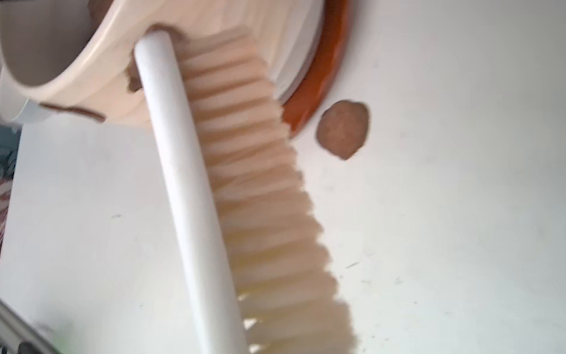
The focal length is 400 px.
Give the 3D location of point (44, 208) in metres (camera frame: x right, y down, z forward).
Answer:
(-0.351, 0.043, 0.544)

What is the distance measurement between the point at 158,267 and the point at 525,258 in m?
0.308

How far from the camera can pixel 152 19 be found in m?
0.198

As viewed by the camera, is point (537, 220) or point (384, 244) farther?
point (384, 244)

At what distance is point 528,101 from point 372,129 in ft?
0.290

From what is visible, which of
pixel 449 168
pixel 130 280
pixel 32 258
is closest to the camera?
pixel 449 168

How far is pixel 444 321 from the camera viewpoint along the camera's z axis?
0.253 metres

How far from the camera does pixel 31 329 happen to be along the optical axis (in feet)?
1.722

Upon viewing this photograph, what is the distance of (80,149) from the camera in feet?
1.664

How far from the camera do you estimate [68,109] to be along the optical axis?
0.781 ft

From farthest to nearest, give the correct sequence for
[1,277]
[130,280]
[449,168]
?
[1,277]
[130,280]
[449,168]

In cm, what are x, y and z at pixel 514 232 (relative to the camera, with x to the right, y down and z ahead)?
(12.7, 3.0, 24.2)

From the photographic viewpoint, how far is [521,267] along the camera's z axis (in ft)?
0.780

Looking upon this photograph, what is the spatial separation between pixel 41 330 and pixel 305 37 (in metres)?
0.506

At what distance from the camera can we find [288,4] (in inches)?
10.34

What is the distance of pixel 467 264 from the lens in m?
0.251

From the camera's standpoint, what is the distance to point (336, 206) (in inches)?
11.84

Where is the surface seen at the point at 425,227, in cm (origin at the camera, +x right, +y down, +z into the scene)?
(8.8, 3.1, 26.6)

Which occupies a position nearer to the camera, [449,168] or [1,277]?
[449,168]

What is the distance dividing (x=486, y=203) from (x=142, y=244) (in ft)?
1.050

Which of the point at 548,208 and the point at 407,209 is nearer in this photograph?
the point at 548,208

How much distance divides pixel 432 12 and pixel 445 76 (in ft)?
0.142

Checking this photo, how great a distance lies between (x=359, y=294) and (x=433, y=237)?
60 millimetres
